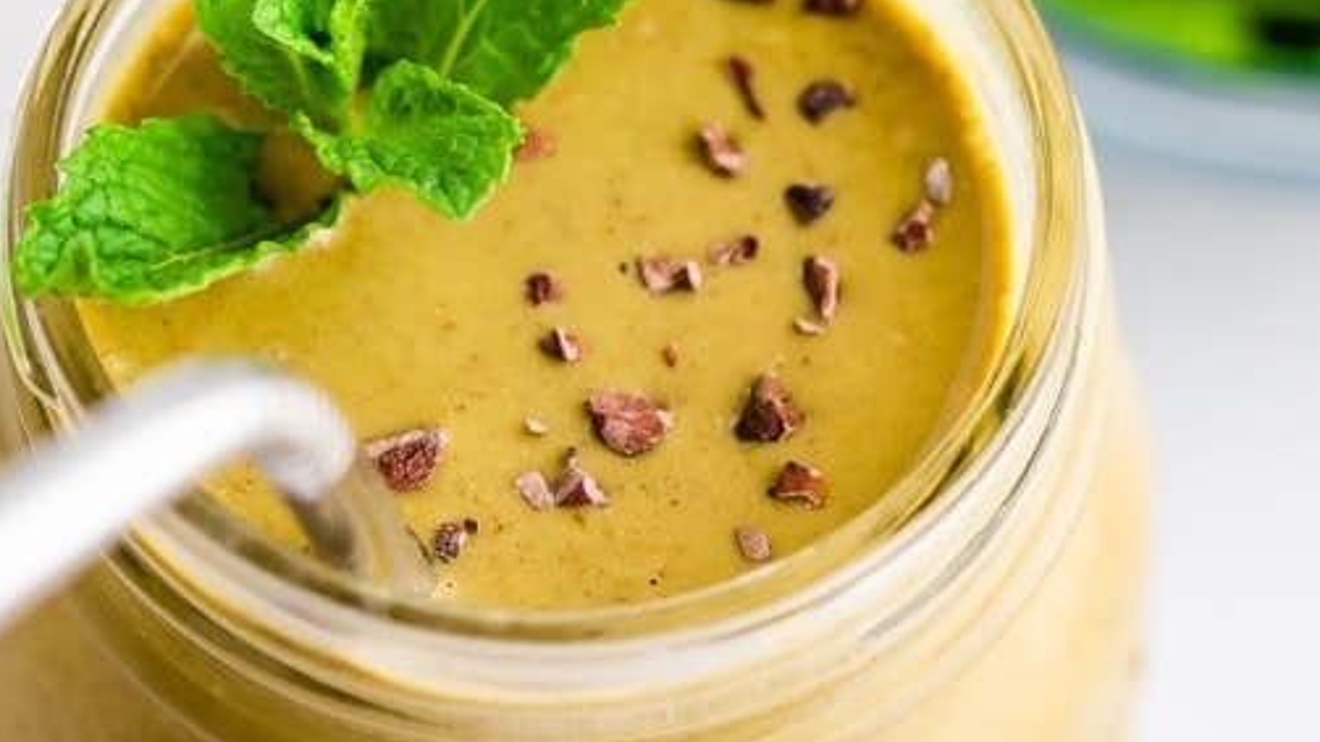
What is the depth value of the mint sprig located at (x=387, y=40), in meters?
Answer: 0.362m
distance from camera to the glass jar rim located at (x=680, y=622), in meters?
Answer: 0.332m
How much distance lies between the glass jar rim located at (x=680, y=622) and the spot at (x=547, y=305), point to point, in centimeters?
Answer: 3.5cm
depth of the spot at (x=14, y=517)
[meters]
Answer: 0.292m
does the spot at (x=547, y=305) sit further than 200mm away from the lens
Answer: yep
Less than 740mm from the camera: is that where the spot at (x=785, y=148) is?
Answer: yep
